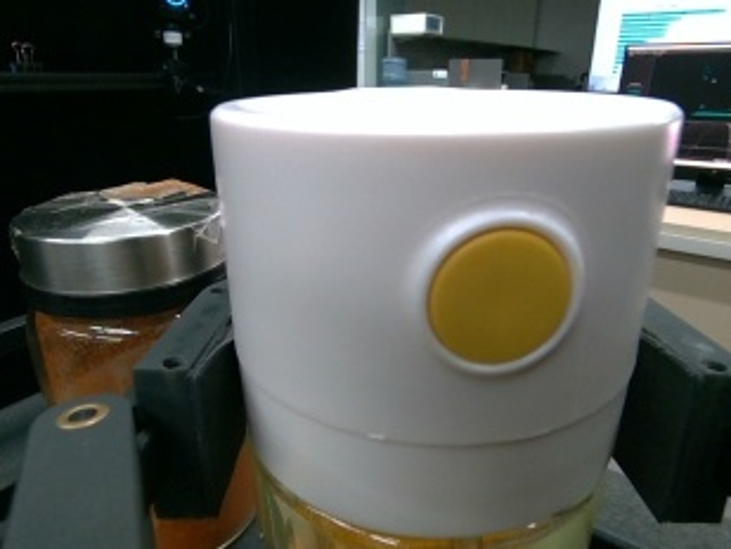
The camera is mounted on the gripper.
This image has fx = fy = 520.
Quick one: depth of the point at column 31, row 39?
A. 0.63 m B. 1.61 m C. 1.01 m

C. 1.01 m

What's the depth to the point at column 687, row 55?
A. 0.82 m B. 1.47 m

B. 1.47 m

How far does the point at column 17, row 185 lie from the point of view of this shot?
A. 1.05 m B. 0.49 m

A. 1.05 m

I need to know: is the point at column 469, row 20 nearer the camera than the point at column 720, row 280 is?
A. No B. Yes

A. No

Looking at this photo, is the point at column 720, row 195 farther from the camera than the point at column 720, row 233?
A. Yes B. No

A. Yes

